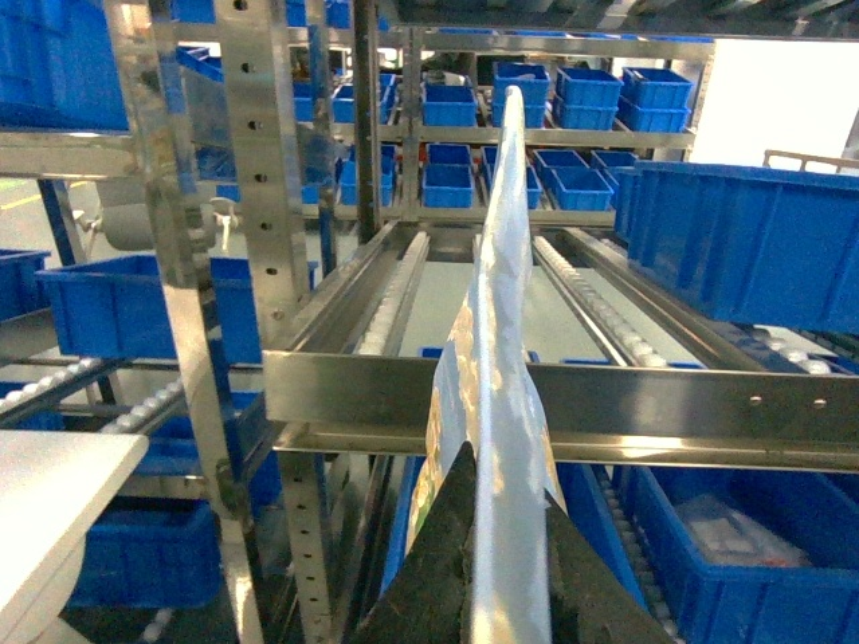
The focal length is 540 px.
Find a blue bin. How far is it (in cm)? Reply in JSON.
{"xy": [726, 235], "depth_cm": 62.1}
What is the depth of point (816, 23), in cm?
112.4
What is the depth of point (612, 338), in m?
0.695
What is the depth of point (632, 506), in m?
1.043
